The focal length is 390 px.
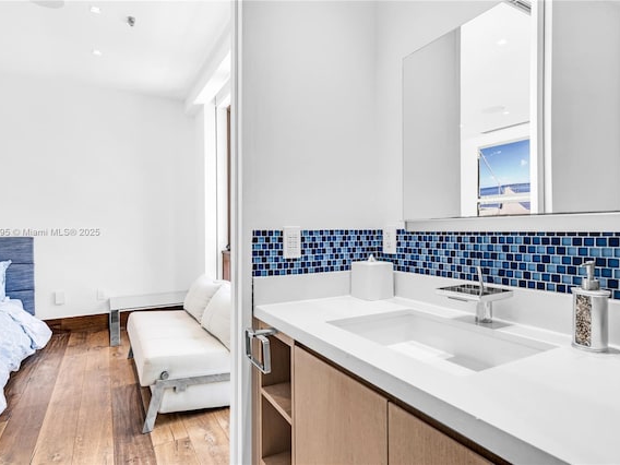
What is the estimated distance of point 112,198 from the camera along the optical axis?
13.2 feet

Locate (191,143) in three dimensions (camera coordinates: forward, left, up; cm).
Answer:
(438, 134, 101)

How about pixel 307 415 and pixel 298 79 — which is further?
pixel 298 79

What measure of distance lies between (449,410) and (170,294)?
11.7 feet

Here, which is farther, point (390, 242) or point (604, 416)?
point (390, 242)

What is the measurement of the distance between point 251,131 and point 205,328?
169 centimetres

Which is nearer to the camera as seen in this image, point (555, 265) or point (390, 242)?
point (555, 265)

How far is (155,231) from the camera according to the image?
166 inches

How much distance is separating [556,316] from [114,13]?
9.73 ft

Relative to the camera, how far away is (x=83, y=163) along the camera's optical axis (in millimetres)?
3905

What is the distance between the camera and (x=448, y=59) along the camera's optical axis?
128 centimetres

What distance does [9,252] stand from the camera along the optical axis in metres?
3.56

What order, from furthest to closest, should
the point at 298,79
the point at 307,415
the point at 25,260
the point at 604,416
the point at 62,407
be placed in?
the point at 25,260 > the point at 62,407 > the point at 298,79 > the point at 307,415 > the point at 604,416

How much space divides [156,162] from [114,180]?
0.47 metres

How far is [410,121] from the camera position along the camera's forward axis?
4.56 ft

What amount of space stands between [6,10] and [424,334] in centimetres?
318

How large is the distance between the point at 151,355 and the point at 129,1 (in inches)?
84.3

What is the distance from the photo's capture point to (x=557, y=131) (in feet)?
3.21

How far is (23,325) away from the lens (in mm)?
2960

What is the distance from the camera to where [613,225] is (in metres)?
0.86

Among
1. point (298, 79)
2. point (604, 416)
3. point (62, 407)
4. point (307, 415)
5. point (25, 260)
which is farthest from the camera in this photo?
point (25, 260)

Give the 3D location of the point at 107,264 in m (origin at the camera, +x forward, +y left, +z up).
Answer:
(4.01, 2.10, -0.33)

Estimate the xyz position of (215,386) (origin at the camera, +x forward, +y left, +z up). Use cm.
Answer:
(222, 54, -89)
